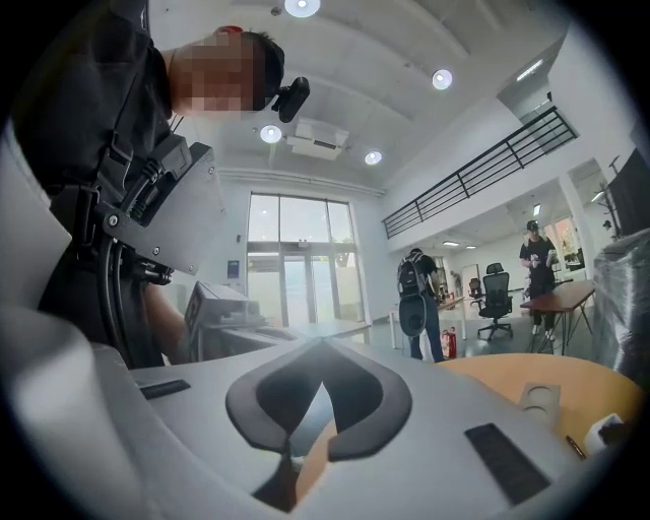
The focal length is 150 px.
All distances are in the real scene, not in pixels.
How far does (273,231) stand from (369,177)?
6001mm

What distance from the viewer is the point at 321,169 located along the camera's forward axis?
22.073 ft

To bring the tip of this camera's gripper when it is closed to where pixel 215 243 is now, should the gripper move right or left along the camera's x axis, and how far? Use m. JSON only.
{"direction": "left", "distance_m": 3.869}

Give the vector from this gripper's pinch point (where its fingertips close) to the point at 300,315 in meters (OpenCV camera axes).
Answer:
(-0.936, 2.200, 5.640)

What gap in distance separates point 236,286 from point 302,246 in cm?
305.2

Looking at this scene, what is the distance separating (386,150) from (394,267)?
5.862 m

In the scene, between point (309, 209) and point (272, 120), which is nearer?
point (272, 120)

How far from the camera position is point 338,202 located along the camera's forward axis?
774.7cm

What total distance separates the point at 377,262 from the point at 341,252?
1.853 metres

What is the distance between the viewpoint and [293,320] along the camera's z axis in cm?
559.1

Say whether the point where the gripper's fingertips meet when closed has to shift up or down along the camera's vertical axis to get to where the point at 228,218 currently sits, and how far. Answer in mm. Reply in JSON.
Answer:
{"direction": "up", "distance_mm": 1549}

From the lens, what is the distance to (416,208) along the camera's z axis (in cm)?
590.6

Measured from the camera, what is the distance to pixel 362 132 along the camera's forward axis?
210.36 inches

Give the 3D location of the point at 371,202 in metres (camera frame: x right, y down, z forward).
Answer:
(2.631, -3.102, 8.069)

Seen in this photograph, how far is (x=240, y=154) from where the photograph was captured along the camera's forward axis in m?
5.525

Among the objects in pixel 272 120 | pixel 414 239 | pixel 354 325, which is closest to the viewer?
pixel 354 325

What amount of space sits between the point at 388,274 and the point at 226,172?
8.700m

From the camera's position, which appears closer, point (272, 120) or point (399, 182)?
point (272, 120)

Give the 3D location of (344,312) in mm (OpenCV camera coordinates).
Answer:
(907, 2388, 6463)

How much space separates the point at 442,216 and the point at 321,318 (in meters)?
6.203

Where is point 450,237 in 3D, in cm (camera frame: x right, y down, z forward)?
(549.1, -90.9, 551.4)

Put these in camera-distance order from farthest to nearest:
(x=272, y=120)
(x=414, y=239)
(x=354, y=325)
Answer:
(x=414, y=239)
(x=272, y=120)
(x=354, y=325)

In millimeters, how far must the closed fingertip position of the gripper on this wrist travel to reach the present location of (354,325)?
2532

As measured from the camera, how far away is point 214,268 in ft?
15.054

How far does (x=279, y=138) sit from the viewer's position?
434.5 cm

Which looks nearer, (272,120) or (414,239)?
(272,120)

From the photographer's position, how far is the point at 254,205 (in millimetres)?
5976
